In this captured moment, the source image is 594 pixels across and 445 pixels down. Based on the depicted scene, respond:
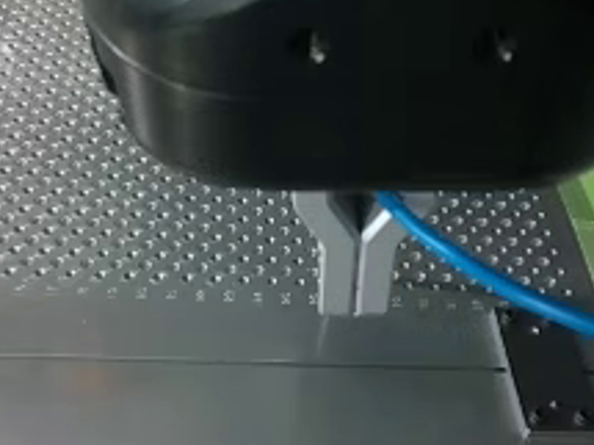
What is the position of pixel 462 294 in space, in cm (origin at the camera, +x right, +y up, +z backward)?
(12.0, -5.2, -60.9)

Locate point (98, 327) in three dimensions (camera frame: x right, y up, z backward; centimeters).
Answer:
(-13.1, -6.9, -54.9)

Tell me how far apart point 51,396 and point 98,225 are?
0.147 m

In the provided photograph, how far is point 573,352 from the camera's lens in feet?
1.897

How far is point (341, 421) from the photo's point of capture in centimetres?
52.2

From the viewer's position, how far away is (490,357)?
1.873 feet

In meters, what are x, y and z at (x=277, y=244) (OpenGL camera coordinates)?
(-0.014, -0.016, -0.621)

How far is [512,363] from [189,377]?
8.52 inches

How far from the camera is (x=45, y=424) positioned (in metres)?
0.495

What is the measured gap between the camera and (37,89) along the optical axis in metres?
0.712

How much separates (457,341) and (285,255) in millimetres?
137

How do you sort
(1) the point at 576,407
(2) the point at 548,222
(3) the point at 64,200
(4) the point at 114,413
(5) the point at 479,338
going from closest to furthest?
1. (4) the point at 114,413
2. (1) the point at 576,407
3. (5) the point at 479,338
4. (3) the point at 64,200
5. (2) the point at 548,222

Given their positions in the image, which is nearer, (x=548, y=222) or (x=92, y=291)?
(x=92, y=291)

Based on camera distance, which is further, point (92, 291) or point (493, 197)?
point (493, 197)

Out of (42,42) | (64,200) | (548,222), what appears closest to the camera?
(64,200)

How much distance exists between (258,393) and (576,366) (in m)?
0.219

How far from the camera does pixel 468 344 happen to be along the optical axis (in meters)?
0.577

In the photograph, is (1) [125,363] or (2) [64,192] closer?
(1) [125,363]

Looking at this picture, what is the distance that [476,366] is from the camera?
0.565 meters

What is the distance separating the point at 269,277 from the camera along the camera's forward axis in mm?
597

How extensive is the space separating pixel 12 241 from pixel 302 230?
8.23 inches

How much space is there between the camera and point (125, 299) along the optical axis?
0.568m

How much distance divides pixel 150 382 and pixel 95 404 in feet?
0.119
